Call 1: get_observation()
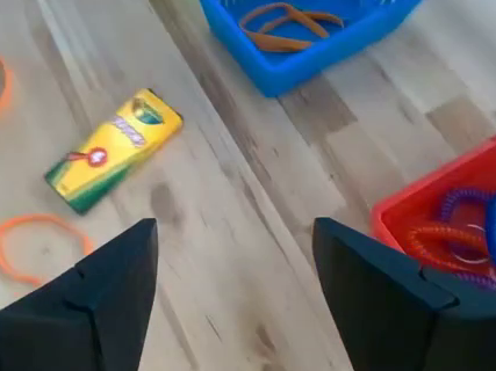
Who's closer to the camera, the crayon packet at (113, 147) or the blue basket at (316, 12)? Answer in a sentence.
That would be the crayon packet.
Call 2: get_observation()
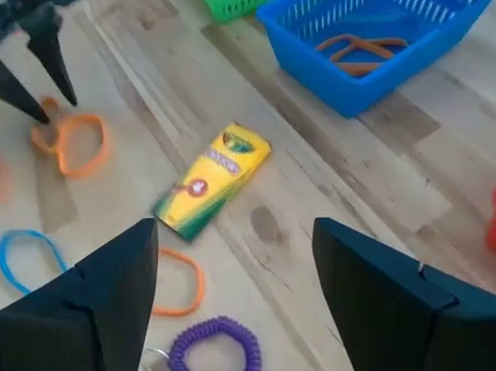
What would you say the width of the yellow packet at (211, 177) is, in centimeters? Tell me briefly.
About 3.9 centimetres across.
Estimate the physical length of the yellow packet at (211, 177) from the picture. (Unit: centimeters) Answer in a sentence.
That's around 9.7 centimetres.
